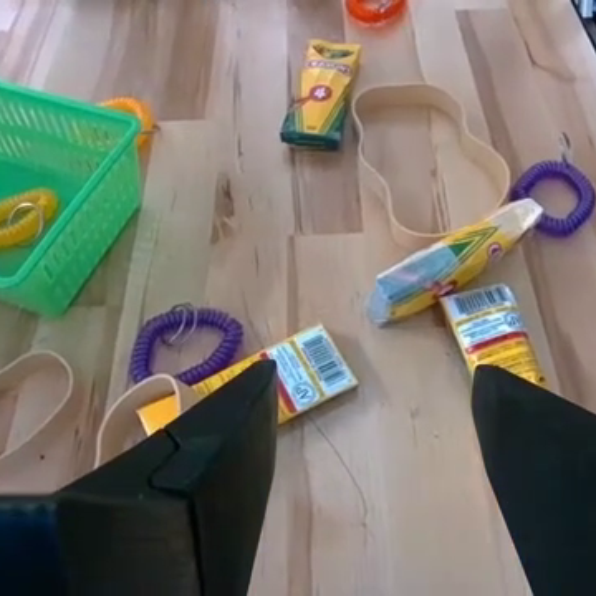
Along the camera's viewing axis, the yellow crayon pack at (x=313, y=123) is 33 centimetres out.
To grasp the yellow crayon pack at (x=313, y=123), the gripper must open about 3 centimetres.
